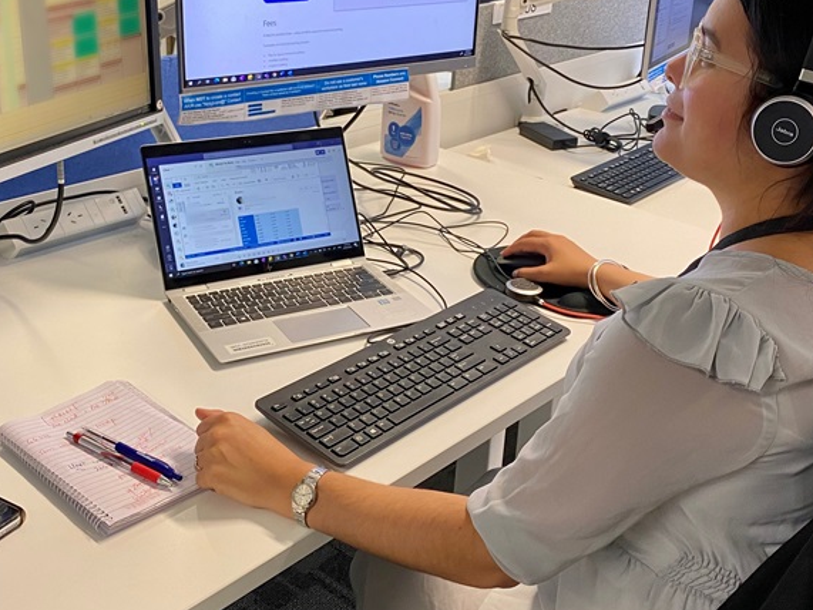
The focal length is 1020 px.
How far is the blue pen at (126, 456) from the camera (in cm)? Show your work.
Opposite edges: (80, 432), (183, 478)
Actual span across the line of sight ≈ 10.6 cm
Span in pixels = √((183 − 80)² + (478 − 432)²) = 113 px
Depth = focal length × actual span / span in pixels = 1020 × 10.6 / 113 = 95.7 cm
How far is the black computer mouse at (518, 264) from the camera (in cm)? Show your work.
Opposite edges: (497, 267), (545, 258)
Actual span across the line of sight ≈ 6.9 cm
Span in pixels = √((545 − 497)² + (267 − 258)²) = 49 px
Depth = focal length × actual span / span in pixels = 1020 × 6.9 / 49 = 143.6 cm
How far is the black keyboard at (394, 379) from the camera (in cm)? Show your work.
Opposite edges: (291, 440), (544, 314)
Actual span across the line of sight ≈ 31.1 cm
Span in pixels = √((544 − 291)² + (440 − 314)²) = 283 px
Depth = focal length × actual span / span in pixels = 1020 × 31.1 / 283 = 112.1 cm
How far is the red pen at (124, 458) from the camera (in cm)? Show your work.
Opposite edges: (72, 431), (178, 483)
Actual span across the line of sight ≈ 11.1 cm
Span in pixels = √((178 − 72)² + (483 − 431)²) = 118 px
Depth = focal length × actual span / span in pixels = 1020 × 11.1 / 118 = 95.9 cm
